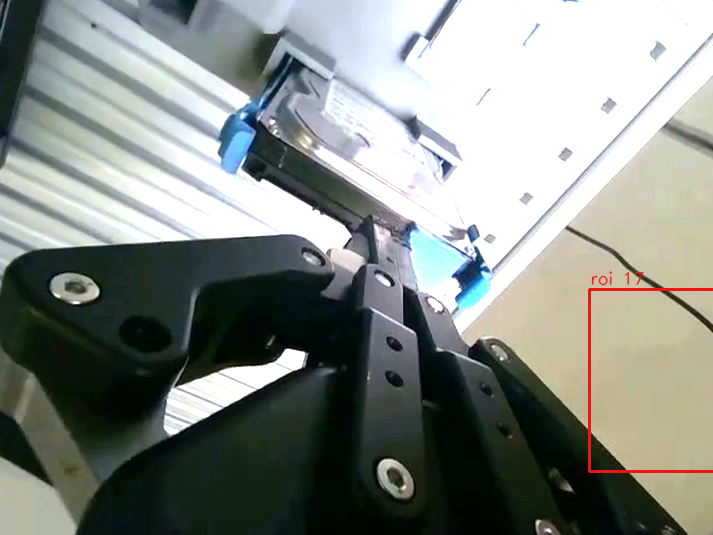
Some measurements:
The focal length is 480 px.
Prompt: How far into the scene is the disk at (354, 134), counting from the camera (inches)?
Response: 7.9 in

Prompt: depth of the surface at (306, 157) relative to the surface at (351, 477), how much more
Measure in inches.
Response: 4.1 in

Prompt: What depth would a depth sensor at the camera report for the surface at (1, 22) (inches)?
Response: 10.4 in

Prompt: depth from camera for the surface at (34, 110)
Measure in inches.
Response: 12.2 in

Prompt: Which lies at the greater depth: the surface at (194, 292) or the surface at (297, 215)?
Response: the surface at (297, 215)

